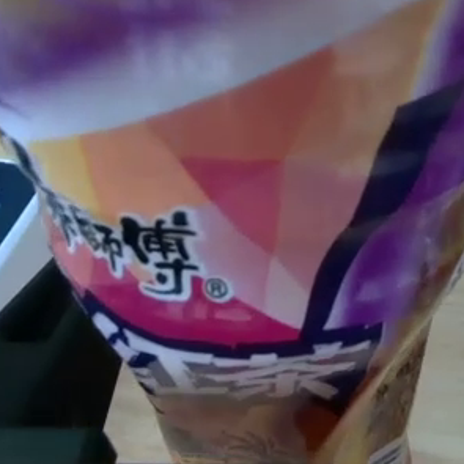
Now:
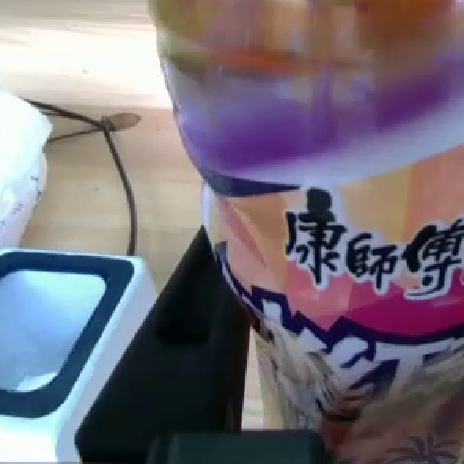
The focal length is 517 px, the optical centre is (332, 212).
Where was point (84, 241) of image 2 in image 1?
[0, 152]
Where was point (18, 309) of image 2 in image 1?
out of view
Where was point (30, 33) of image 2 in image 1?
out of view
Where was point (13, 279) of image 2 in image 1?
out of view
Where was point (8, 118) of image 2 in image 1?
out of view
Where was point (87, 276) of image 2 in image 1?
out of view
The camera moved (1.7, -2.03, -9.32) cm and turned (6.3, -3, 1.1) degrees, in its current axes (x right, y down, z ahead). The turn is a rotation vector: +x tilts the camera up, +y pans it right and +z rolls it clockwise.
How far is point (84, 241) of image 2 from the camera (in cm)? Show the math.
Same point in image 1: (0, 152)
Lens distortion: small
Corrected for the turn = (0, 152) rotated by (-6.3, 3, -1.1) degrees = (38, 216)
Disparity in x = 38 - 84 = -46 px
Pixels from centre = 38 - 332 = -294 px
Depth = (focal length × move right - pixels from centre × move ahead) / disparity = (517 × 1.7 - (-294) × (-9.32)) / (-46) = (878.9 - 2740.08) / (-46) = -1861.18 / (-46) = 40.5 cm
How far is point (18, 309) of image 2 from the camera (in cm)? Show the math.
Same point in image 1: out of view, so can't triangulate
Depth ≈ 24.9 cm
